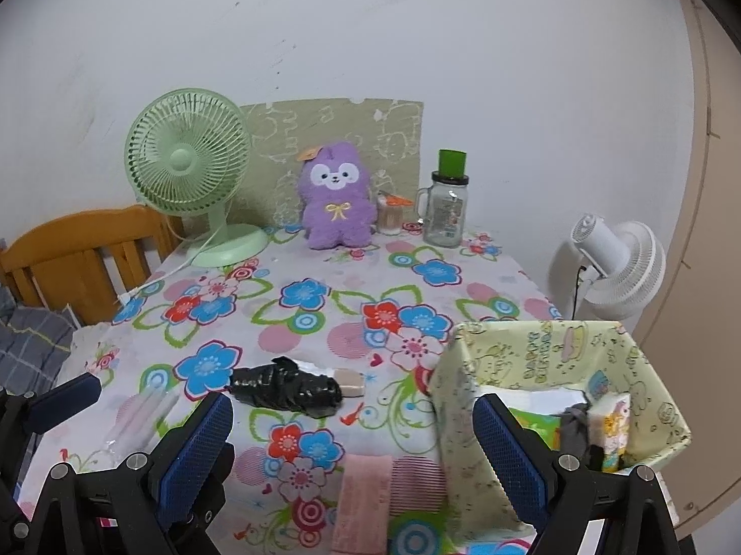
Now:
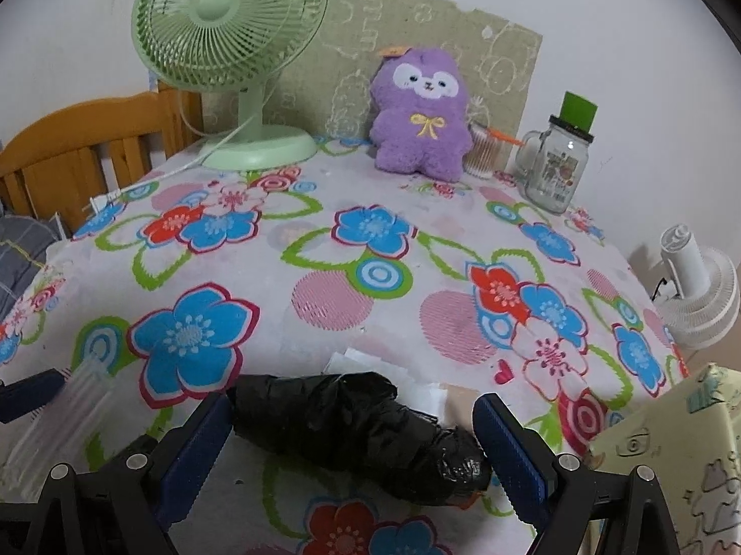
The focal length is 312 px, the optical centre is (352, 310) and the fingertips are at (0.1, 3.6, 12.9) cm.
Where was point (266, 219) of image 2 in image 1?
[240, 299]
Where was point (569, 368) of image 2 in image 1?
[428, 352]
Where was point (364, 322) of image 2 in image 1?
[296, 347]
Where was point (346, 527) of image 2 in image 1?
[288, 435]
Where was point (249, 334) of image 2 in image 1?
[238, 361]
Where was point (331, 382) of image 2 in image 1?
[271, 366]
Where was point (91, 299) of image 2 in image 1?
[142, 357]
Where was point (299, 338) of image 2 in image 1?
[263, 359]
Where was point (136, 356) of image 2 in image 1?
[180, 380]
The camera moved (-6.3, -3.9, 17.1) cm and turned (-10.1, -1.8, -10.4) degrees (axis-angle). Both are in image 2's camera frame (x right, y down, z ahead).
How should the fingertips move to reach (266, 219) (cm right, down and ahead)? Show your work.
Same point in image 1: (240, 299)
Lens distortion: small
With the camera's turn undone = (240, 299) rotated by (10.1, 1.8, 10.4) degrees = (257, 224)
Disparity in x = 257 - 266 = -9 px, too small to triangulate
Depth ≈ 26.7 cm
Right of the camera ≈ -7.7 cm
Down from the camera ≈ -8.2 cm
Offset = (right, down, depth) - fingertips = (-7.7, -8.2, 26.7) - (0.1, 3.6, 12.9) = (-7.8, -11.8, 13.8) cm
If I closed now, would that point be between the fingertips? no
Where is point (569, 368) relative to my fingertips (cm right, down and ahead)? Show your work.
Same point in image 1: (428, 352)
Lens distortion: too large to triangulate
Depth ≈ 18.3 cm
Right of the camera ≈ 15.8 cm
Down from the camera ≈ 4.3 cm
Offset = (right, down, depth) - fingertips = (15.8, 4.3, 18.3) - (0.1, 3.6, 12.9) = (15.7, 0.7, 5.4) cm
If I closed now, would that point be between the fingertips? no
